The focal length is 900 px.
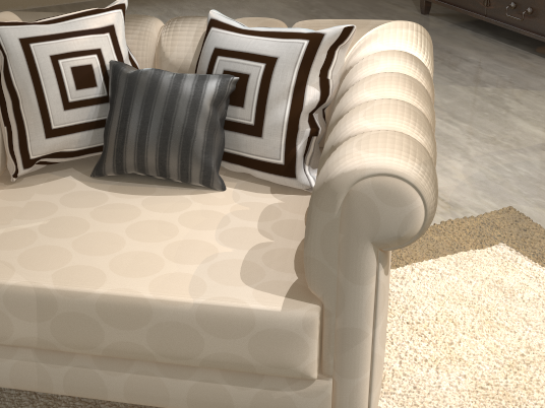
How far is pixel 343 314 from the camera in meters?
1.14

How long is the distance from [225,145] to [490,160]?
1155mm

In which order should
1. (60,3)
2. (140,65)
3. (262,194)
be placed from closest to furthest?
(262,194)
(140,65)
(60,3)

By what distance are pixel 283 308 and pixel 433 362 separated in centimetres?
54

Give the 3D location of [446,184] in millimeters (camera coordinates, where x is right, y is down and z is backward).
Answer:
(427, -50, -2278)

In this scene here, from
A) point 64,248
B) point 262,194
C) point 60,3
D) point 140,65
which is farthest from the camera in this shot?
point 60,3

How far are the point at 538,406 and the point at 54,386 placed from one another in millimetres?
772

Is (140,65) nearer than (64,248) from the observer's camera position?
No

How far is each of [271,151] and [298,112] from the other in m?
0.07

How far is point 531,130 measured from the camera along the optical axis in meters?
2.60

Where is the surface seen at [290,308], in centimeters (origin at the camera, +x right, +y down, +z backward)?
(2, 13, -114)

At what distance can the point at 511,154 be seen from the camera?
244 cm

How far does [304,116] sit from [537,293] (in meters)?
0.68

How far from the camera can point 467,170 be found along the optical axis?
2.36m

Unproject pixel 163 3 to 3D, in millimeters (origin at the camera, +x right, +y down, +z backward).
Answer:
(-484, -892, -3954)

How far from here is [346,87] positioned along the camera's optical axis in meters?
1.40

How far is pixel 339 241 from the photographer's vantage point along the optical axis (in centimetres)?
110

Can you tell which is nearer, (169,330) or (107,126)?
(169,330)

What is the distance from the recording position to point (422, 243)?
1.98 m

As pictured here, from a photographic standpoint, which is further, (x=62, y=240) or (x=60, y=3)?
(x=60, y=3)

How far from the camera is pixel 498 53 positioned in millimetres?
3248

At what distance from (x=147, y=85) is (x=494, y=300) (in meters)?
0.82

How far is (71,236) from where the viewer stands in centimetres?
128
